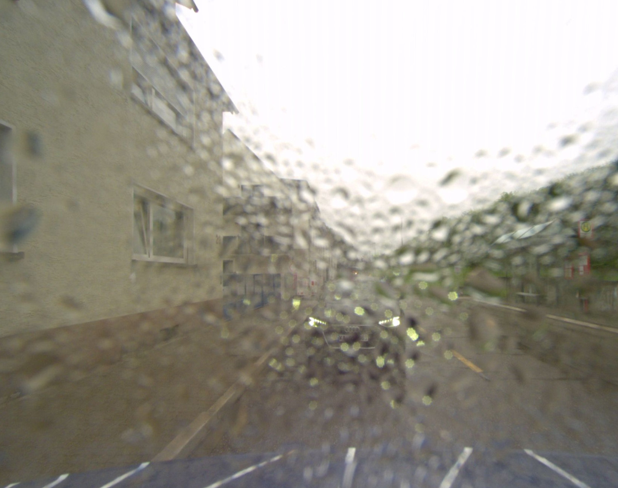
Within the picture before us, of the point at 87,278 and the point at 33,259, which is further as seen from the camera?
the point at 87,278

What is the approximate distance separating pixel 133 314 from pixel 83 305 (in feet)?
3.71

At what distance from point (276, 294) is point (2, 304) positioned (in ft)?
48.7

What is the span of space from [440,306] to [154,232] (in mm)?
12286

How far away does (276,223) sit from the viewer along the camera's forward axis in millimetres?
27313

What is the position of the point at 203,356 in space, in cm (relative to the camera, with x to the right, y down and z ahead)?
(-200, 222, 685)

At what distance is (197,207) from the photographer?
29.9 ft

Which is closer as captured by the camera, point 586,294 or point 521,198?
point 586,294

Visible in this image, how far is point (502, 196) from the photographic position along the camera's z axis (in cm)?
1951

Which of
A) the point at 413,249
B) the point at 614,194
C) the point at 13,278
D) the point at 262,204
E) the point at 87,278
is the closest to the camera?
the point at 13,278

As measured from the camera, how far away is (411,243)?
48.1 metres

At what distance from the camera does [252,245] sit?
84.7 feet

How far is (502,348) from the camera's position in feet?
22.2

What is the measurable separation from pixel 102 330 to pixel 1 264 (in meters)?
1.76

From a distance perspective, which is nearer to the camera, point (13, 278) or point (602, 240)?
point (13, 278)

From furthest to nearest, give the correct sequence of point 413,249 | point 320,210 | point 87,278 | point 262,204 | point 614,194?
point 413,249 > point 320,210 > point 262,204 > point 614,194 > point 87,278

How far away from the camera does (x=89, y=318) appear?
17.5 ft

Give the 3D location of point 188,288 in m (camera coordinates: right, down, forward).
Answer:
(-2.75, 1.09, 8.48)

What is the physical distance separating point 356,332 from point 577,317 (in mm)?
8936

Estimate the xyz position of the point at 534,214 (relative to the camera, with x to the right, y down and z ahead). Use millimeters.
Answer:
(11556, -1514, 16392)

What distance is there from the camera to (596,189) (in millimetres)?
11572

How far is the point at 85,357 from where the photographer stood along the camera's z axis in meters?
5.17

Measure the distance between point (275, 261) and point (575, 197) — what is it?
64.3 feet
